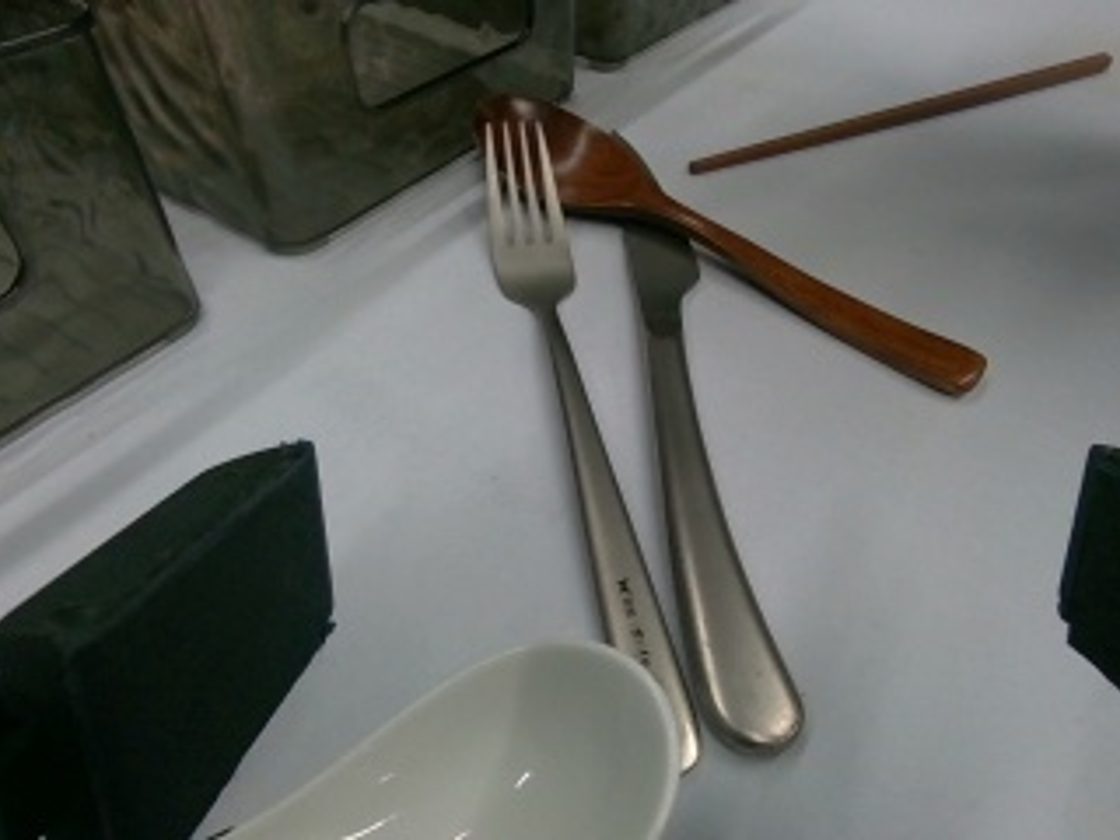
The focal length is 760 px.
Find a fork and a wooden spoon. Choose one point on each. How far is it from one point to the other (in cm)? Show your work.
Fork: pixel (530, 260), depth ≈ 22.8 cm
Wooden spoon: pixel (607, 183), depth ≈ 24.7 cm
Difference across the image ≈ 3.7 cm
Depth difference = 24.7 − 22.8 = 1.9 cm
Straight-line distance = √(difference across the image² + depth difference²) = √(3.7² + 1.9²) = 4.2 cm
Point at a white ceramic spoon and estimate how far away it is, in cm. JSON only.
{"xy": [530, 754], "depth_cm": 12.6}
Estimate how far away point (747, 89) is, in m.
0.331
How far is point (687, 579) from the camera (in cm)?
15.8
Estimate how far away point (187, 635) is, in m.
0.062
